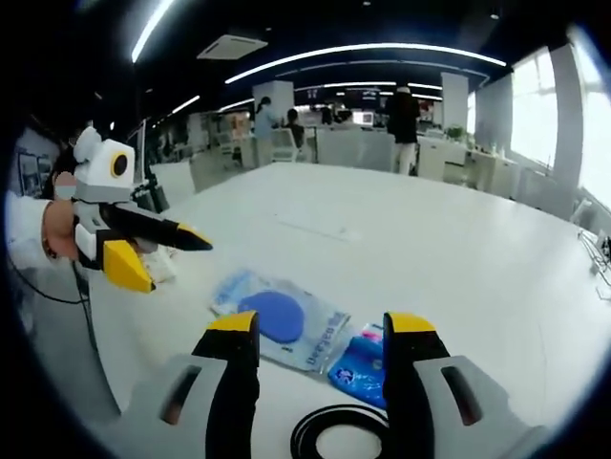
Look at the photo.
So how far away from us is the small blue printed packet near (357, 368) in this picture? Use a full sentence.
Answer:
In this image, the depth of the small blue printed packet near (357, 368) is roughly 19.3 cm.
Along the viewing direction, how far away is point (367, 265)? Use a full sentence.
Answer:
The camera sees point (367, 265) at a depth of 37.5 cm.
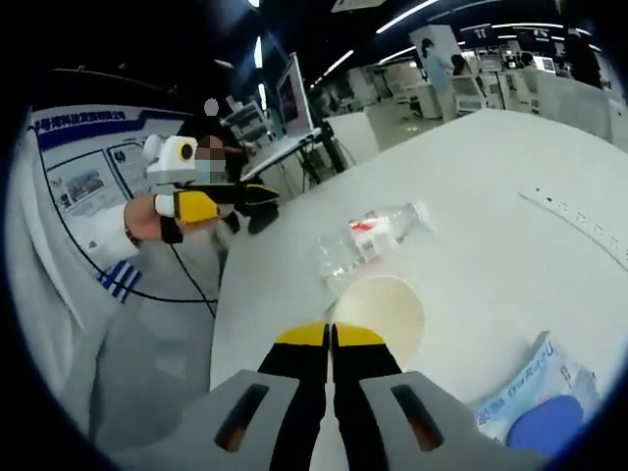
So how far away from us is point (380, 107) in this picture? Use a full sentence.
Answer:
In this image, the depth of point (380, 107) is roughly 454.0 cm.
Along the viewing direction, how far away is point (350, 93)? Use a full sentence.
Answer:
The camera sees point (350, 93) at a depth of 458.4 cm.
